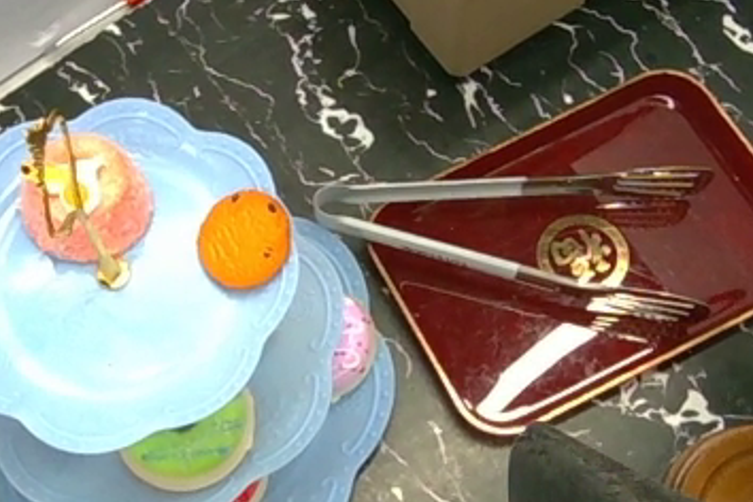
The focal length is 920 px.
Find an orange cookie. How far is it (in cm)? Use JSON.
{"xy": [247, 230], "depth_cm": 38.8}
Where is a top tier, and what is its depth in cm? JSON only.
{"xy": [92, 362], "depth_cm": 37.9}
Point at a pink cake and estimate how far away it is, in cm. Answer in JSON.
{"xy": [115, 192], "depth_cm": 37.9}
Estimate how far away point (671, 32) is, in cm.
61.9
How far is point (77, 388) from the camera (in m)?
0.373
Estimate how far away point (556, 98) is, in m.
0.615
